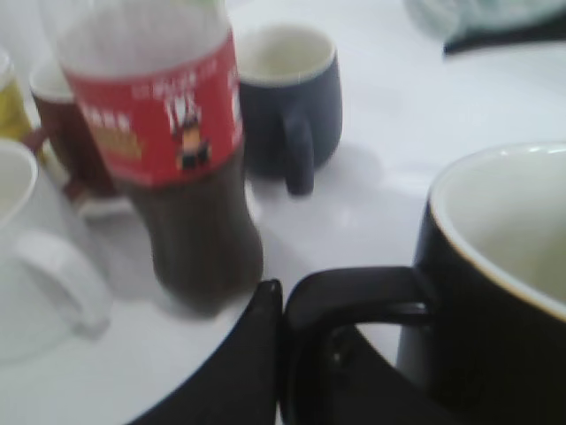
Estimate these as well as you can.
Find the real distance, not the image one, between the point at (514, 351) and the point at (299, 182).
approx. 22.7 centimeters
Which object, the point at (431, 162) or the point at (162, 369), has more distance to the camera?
the point at (431, 162)
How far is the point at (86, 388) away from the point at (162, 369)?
approx. 3.9 centimeters
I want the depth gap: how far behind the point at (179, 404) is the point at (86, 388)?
approx. 15.9 centimeters
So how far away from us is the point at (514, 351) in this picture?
approx. 6.9 centimeters
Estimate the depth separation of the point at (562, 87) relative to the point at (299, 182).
approx. 9.7 centimeters
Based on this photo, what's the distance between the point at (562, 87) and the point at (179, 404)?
approx. 43.4 centimeters
